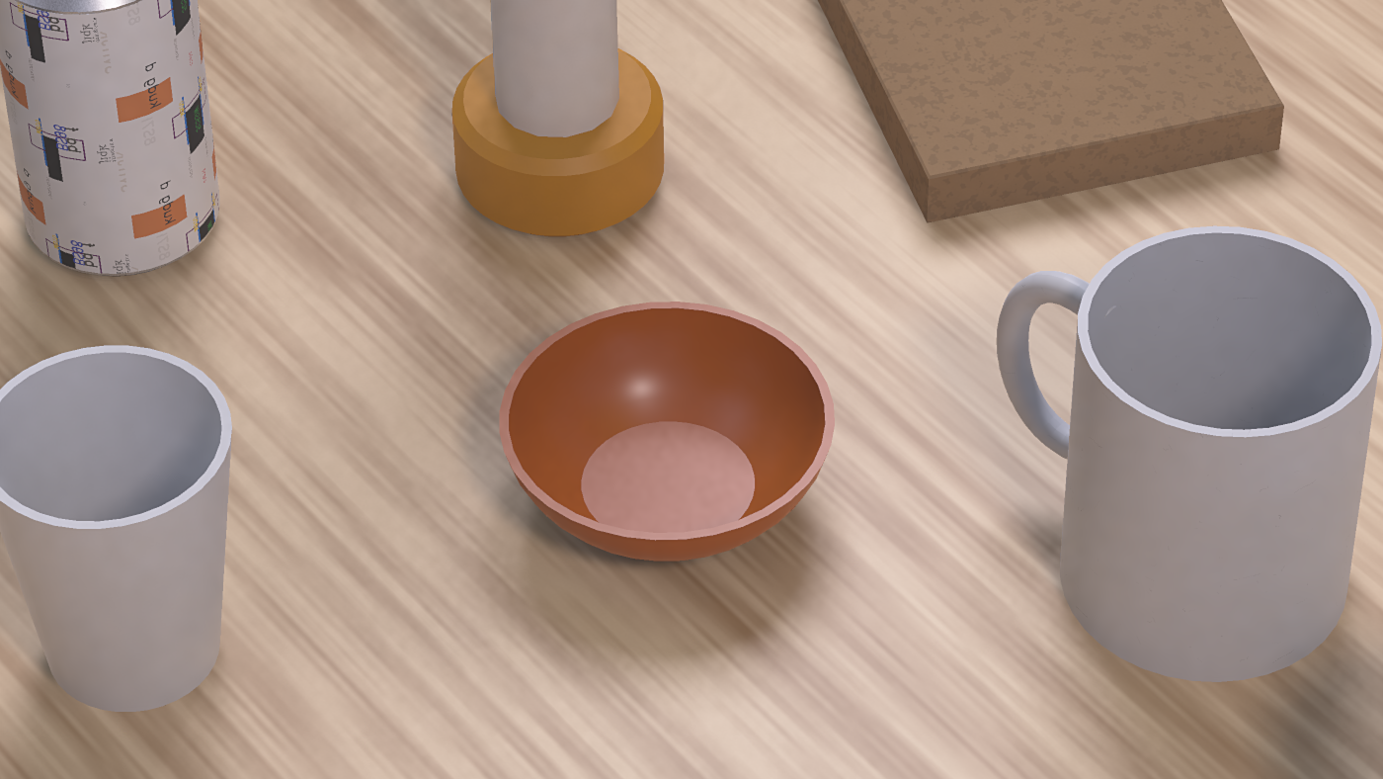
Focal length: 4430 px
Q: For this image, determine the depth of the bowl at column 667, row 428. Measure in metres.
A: ~1.42 m
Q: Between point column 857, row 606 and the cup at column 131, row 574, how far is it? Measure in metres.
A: ~0.23 m
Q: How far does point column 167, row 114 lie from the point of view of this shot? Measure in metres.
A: ~1.44 m
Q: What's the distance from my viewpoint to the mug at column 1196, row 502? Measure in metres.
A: ~1.29 m
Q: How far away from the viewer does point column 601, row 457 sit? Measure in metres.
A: ~1.41 m
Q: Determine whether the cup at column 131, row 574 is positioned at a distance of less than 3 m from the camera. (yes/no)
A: Yes
